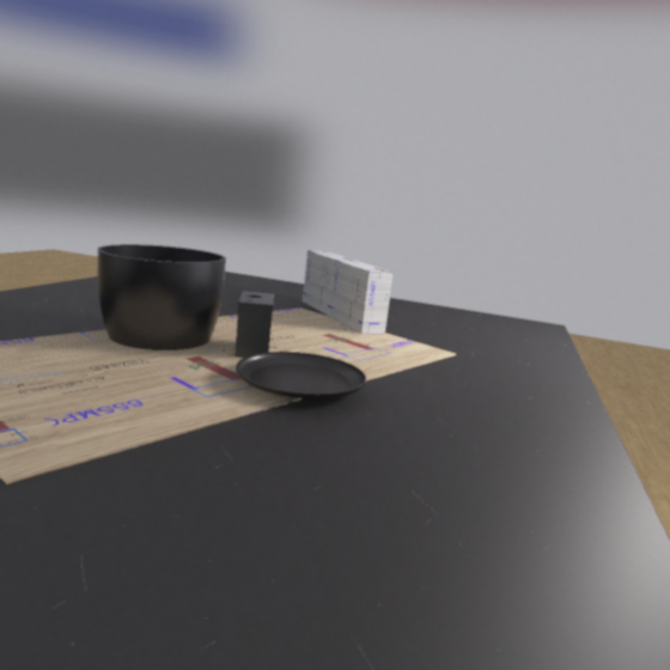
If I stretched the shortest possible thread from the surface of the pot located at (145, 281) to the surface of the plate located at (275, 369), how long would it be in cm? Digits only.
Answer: 8.4
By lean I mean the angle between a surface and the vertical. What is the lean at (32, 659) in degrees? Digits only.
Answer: 90
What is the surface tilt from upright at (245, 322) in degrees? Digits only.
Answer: 0
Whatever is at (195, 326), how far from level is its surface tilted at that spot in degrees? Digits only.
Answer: 79
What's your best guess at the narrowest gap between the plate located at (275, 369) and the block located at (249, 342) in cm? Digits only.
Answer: 1.2
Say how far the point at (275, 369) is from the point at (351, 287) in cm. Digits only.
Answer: 28.3
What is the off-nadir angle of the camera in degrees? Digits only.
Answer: 76
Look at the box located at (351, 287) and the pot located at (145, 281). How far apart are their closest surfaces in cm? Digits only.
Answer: 21.6
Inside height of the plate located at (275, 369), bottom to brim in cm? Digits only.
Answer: 1.0
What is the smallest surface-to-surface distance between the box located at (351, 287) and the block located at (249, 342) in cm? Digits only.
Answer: 16.6
